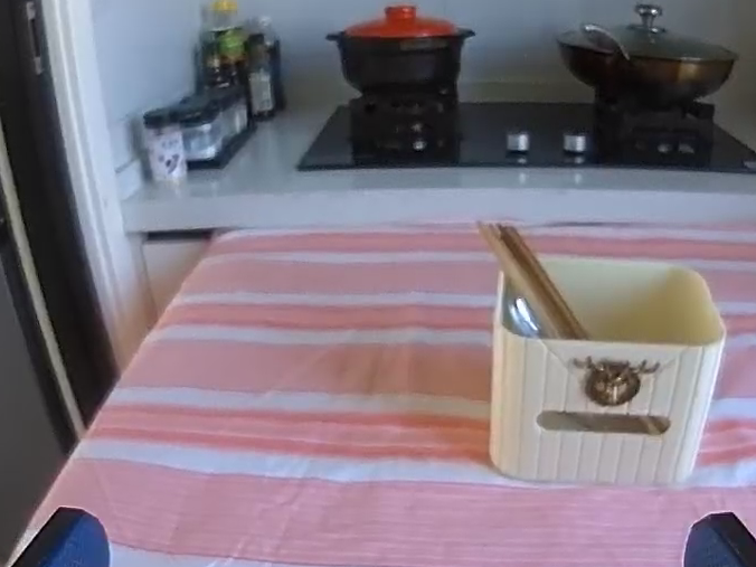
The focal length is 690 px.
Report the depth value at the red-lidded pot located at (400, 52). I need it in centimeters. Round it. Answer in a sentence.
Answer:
The z-distance from the camera to the red-lidded pot located at (400, 52) is 104 cm.
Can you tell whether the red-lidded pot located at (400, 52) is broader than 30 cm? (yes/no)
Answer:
No.
